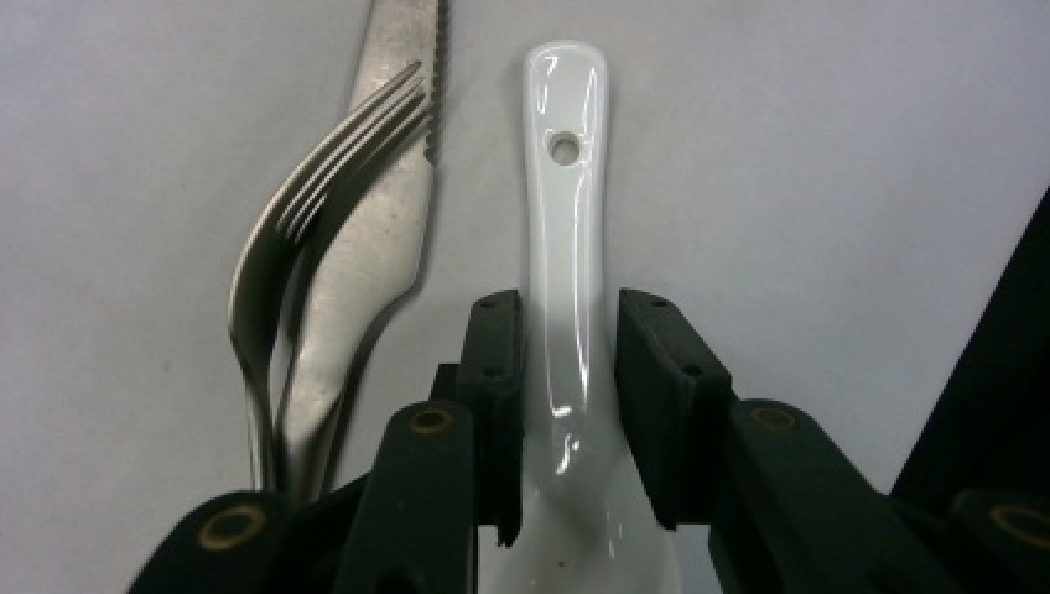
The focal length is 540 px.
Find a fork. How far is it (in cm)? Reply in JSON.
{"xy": [387, 117], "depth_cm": 10.8}
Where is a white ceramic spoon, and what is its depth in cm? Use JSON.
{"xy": [593, 548], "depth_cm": 9.3}
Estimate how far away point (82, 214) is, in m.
0.110
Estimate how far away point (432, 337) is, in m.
0.112
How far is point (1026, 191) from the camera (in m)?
0.120
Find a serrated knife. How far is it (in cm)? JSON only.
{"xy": [370, 256], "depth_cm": 10.8}
